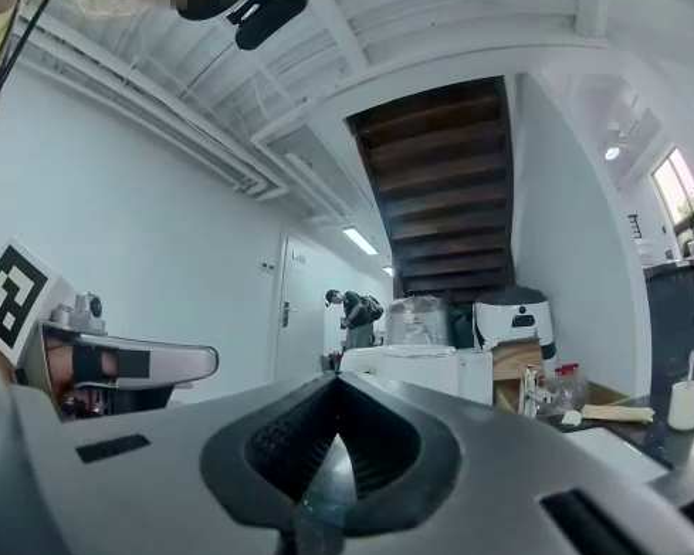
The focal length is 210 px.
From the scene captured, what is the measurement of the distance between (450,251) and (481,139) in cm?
114.7

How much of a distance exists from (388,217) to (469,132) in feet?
3.556

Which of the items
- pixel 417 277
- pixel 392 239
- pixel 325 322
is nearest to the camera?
pixel 392 239

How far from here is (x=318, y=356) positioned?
10.466 ft

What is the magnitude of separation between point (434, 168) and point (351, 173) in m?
0.837

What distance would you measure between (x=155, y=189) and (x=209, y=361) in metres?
2.094

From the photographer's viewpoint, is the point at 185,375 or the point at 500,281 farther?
the point at 500,281

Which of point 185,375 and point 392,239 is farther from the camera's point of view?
point 392,239

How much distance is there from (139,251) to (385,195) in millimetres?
2216

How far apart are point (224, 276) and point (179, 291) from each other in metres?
0.489

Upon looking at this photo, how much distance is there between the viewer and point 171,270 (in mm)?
1494

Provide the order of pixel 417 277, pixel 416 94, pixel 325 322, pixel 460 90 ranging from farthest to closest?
pixel 325 322, pixel 417 277, pixel 416 94, pixel 460 90

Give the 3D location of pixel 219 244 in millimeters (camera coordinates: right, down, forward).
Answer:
(-1270, -324, 1928)

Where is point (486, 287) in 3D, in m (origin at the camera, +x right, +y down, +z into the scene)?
(1.679, 0.123, 2.361)

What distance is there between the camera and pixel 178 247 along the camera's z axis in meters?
1.553

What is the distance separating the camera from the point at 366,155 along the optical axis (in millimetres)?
1742

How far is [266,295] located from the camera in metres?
2.433

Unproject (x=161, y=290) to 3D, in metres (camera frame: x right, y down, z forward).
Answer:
(-1.509, 0.110, 1.410)

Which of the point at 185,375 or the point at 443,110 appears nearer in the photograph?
the point at 185,375

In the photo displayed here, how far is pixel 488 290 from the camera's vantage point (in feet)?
7.711

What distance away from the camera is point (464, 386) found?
109.6 centimetres

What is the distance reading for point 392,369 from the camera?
0.944ft

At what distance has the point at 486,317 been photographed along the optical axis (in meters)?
1.416
